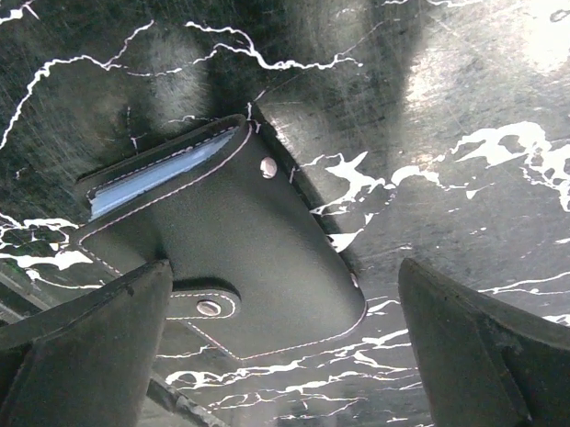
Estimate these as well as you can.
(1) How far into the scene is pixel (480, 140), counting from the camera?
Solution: From the viewpoint of this photo, pixel (480, 140) is 0.131 meters away.
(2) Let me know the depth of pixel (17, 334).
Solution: From where the picture was taken, pixel (17, 334) is about 0.078 meters away.
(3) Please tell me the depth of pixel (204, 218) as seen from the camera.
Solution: Pixel (204, 218) sits 0.132 meters from the camera.
